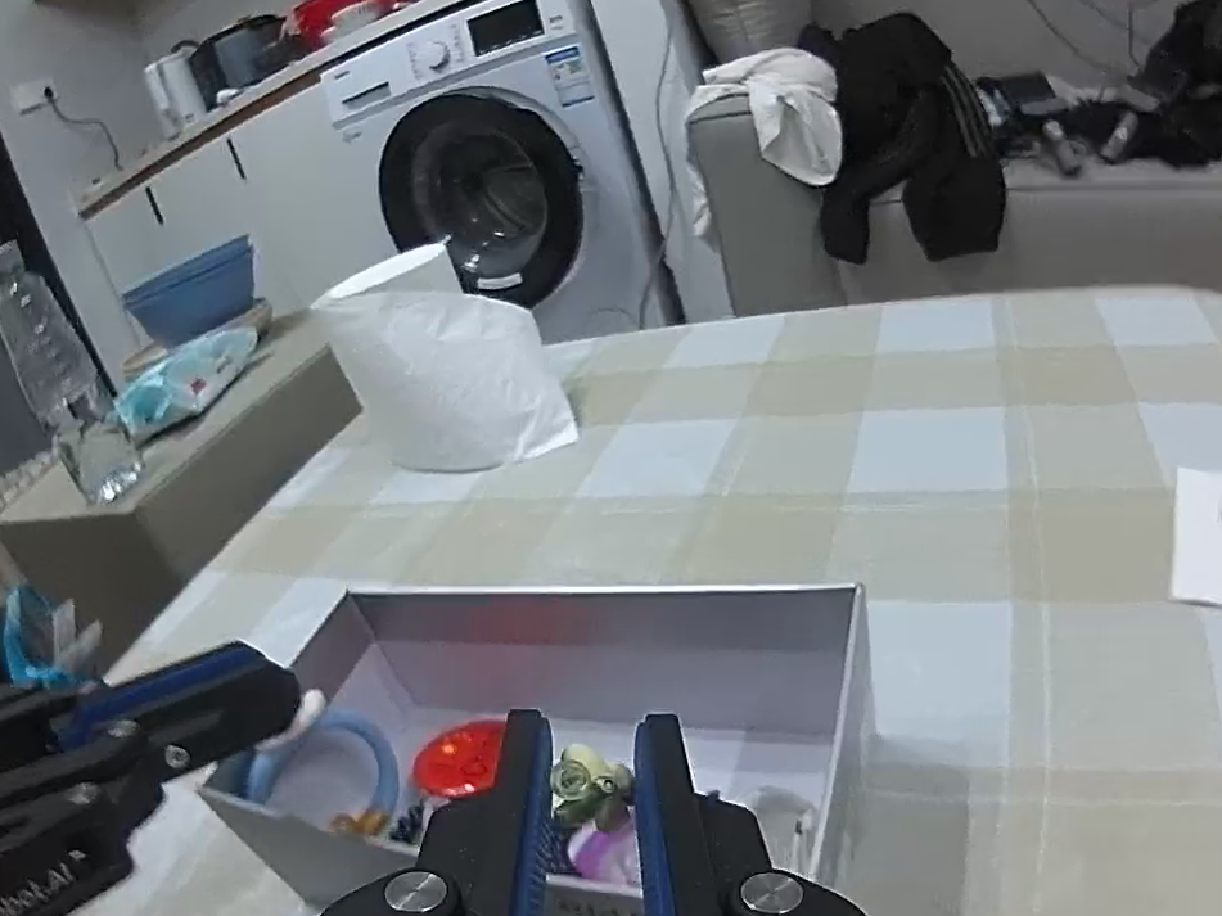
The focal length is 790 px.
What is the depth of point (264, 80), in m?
1.548
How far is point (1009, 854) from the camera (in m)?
0.182
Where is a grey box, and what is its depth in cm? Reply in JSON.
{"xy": [761, 673], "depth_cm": 22.8}
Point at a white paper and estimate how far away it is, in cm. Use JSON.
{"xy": [454, 384], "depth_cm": 45.8}
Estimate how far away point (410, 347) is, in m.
0.456
